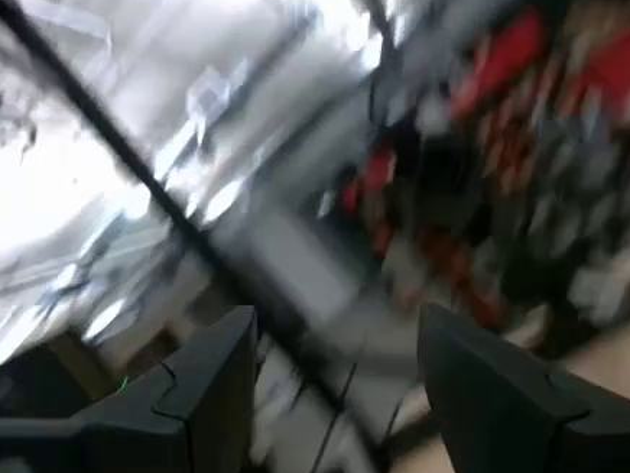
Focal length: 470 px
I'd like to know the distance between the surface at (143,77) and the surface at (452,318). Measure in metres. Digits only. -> 3.875
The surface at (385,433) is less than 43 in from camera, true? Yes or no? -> yes
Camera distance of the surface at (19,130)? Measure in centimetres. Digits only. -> 295.1
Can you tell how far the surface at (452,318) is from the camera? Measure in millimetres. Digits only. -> 95
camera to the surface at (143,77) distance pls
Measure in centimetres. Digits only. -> 351.9
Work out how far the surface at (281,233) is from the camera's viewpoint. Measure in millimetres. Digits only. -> 5387
